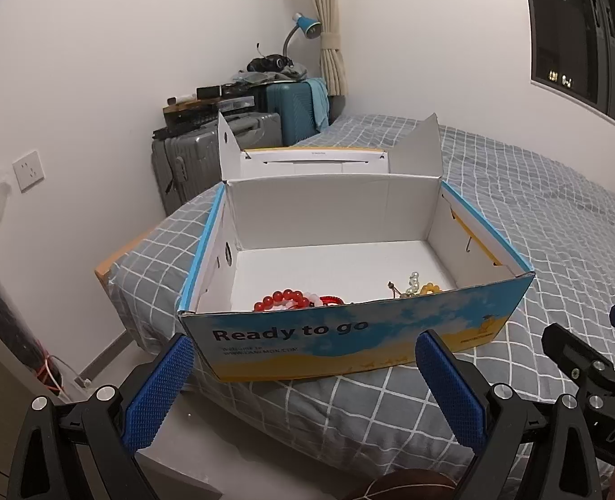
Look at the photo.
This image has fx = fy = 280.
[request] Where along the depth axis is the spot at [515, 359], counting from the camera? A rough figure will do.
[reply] roughly 25 cm
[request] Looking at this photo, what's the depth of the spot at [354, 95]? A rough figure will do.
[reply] roughly 127 cm
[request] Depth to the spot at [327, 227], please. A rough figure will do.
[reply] roughly 42 cm
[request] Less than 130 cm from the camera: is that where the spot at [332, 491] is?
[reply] yes
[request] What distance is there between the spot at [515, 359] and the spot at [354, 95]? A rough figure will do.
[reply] roughly 139 cm
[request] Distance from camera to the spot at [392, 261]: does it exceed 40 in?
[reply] no
